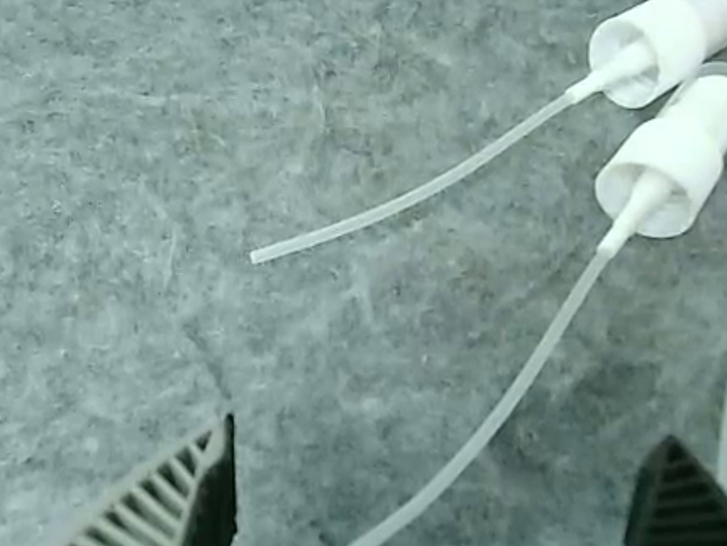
[INFO] straight-line distance the surface at column 202, row 50 to the surface at column 568, row 333 (cm): 11.7
[INFO] nearer to lens (the surface at column 302, row 11 / the surface at column 383, row 245): surface at column 383, row 245
[INFO] viewer distance to the surface at column 202, row 50 (cm): 20.3
[INFO] d(the surface at column 238, row 51, the surface at column 302, row 11) (cm): 2.1
[INFO] measured depth of the surface at column 568, row 333 (cm): 17.0
[INFO] the surface at column 238, row 51 camera range (cm): 20.2
[INFO] distance camera to the surface at column 310, row 197 (cm): 18.4
[INFO] the surface at column 66, row 70 camera range (cm): 20.0
